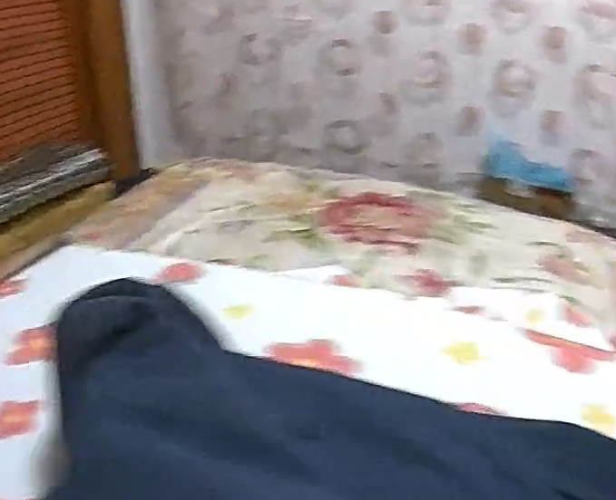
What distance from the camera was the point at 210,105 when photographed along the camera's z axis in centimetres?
219.1

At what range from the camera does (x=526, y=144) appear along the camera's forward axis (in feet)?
6.075

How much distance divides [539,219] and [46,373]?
124.7 cm

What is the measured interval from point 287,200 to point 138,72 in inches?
48.55

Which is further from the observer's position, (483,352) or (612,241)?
(612,241)

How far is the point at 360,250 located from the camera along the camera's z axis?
1.082m

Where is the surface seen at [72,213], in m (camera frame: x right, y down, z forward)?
(-0.196, -0.039, 0.455)

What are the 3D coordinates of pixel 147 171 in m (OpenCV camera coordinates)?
(-0.395, -0.211, 1.402)

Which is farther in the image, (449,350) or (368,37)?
(368,37)

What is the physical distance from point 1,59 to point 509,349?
3.647 ft

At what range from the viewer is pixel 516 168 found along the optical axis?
178.4cm

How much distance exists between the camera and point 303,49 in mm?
1989

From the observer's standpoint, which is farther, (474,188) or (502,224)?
(474,188)

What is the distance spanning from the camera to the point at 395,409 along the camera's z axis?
23.3cm

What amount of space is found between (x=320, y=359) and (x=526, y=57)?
177.4 cm

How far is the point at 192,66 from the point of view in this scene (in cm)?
215.0

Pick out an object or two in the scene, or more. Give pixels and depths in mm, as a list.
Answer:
- navy garment (413, 480): 204 mm

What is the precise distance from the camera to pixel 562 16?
164.8 centimetres
